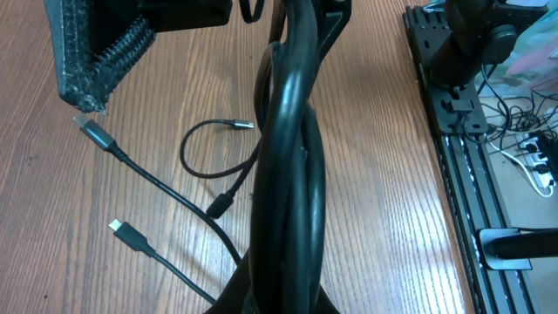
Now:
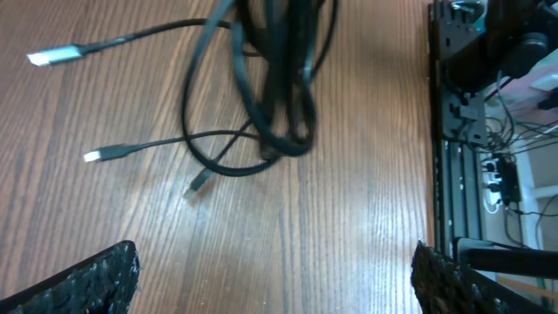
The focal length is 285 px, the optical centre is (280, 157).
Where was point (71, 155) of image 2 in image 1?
[108, 218]
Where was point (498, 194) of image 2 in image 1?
[548, 174]
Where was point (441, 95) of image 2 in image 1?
[431, 95]
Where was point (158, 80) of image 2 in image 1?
[170, 139]
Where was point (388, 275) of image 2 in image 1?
[415, 279]
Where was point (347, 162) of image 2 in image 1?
[352, 177]
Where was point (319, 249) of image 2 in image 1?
[340, 264]
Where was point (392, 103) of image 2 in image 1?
[386, 112]
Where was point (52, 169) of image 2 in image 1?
[95, 233]
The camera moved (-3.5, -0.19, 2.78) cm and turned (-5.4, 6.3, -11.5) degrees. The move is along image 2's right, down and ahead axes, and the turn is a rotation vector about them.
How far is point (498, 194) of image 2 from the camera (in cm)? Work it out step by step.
In image 1: (548, 174)
Lens distortion: small
Without the rotation = (548, 174) rotated by (5.4, -6.3, 11.5) degrees = (487, 192)
Shift in x = 487 - 498 = -11 px
Pixels from centre = 487 - 280 = 207 px
Depth = (focal length * move right - pixels from centre * move ahead) / shift = (285 * (-3.5) - 207 * 2.78) / (-11) = (-997.5 - 575.46) / (-11) = -1572.96 / (-11) = 143.0 cm
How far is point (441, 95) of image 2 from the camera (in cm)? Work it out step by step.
In image 1: (431, 95)
Lens distortion: small
Without the rotation = (431, 95) rotated by (5.4, -6.3, 11.5) degrees = (407, 98)
Shift in x = 407 - 441 = -34 px
Pixels from centre = 407 - 280 = 127 px
Depth = (focal length * move right - pixels from centre * move ahead) / shift = (285 * (-3.5) - 127 * 2.78) / (-34) = (-997.5 - 353.06) / (-34) = -1350.56 / (-34) = 39.7 cm
